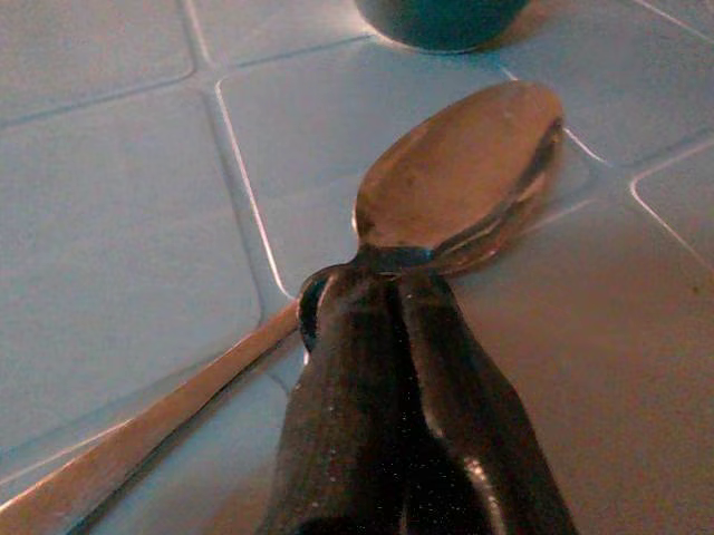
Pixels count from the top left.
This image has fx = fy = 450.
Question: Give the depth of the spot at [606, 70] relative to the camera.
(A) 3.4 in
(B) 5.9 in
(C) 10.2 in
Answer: B

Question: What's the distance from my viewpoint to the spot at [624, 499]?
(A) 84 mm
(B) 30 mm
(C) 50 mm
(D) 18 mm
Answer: A

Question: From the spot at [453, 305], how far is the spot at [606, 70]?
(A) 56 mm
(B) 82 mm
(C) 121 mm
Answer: C

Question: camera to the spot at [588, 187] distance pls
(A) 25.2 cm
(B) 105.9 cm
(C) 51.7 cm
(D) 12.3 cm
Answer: D

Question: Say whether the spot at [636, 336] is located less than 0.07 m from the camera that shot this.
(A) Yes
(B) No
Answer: B

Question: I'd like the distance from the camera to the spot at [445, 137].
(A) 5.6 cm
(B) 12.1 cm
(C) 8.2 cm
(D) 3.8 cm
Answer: B

